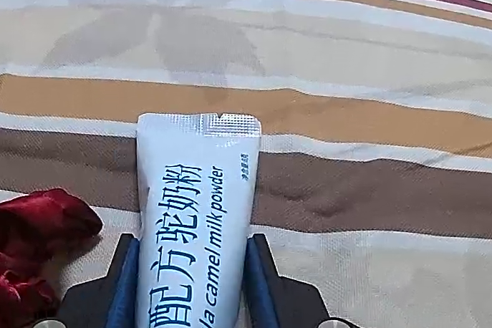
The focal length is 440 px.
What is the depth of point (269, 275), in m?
0.097
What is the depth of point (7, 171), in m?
0.153
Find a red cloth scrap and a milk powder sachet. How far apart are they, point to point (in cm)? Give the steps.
Red cloth scrap: pixel (7, 258), depth ≈ 10.5 cm
Milk powder sachet: pixel (193, 243), depth ≈ 10.7 cm
Offset across the image ≈ 4.9 cm
Depth offset = 10.7 - 10.5 = 0.2 cm
Total distance = sqrt(offset across the image^2 + depth offset^2) = sqrt(4.9^2 + 0.2^2) = 4.9 cm
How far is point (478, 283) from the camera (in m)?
0.117
